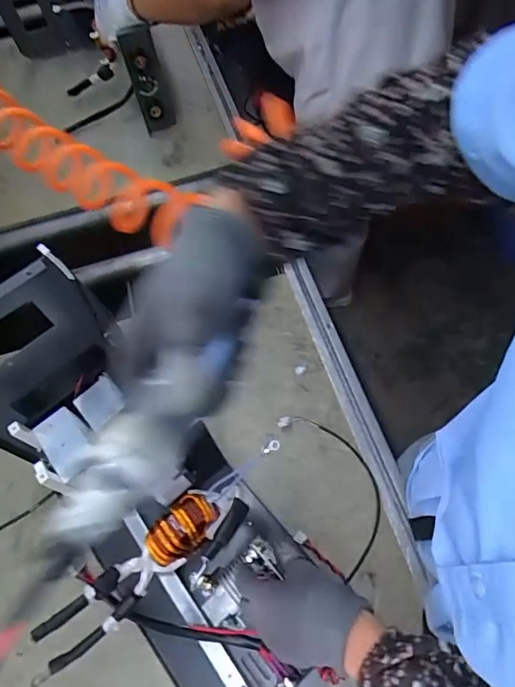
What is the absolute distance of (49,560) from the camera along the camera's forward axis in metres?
0.199

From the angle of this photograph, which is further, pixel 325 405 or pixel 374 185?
pixel 325 405

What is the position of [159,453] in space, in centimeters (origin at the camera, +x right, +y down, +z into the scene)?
(-4.8, 5.4, 22.3)

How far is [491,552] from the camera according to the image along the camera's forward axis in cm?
25.6

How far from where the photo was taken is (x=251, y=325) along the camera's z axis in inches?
11.60

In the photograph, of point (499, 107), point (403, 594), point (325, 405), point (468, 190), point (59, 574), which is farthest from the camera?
point (325, 405)

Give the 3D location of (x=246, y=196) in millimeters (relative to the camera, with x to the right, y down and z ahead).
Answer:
(-6, -86, 266)

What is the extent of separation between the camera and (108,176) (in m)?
0.455

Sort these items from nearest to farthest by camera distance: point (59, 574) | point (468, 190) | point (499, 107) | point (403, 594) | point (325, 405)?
point (59, 574) < point (499, 107) < point (468, 190) < point (403, 594) < point (325, 405)

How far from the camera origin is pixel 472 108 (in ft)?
0.937

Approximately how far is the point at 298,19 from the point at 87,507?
947 millimetres

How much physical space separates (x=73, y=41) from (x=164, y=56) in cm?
29.7

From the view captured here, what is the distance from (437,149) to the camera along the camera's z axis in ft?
1.028

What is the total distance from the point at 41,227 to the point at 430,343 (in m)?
1.175

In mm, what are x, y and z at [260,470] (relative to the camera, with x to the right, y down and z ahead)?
(4, 171, 613)

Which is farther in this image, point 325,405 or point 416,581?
point 325,405

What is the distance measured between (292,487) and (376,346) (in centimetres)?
91.2

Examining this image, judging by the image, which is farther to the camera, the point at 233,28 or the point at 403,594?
the point at 233,28

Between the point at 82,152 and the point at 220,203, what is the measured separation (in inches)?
10.41

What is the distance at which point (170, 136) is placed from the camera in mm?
999

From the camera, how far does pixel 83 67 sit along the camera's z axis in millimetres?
1067

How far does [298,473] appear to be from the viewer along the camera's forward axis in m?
0.612

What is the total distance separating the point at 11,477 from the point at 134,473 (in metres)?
0.554
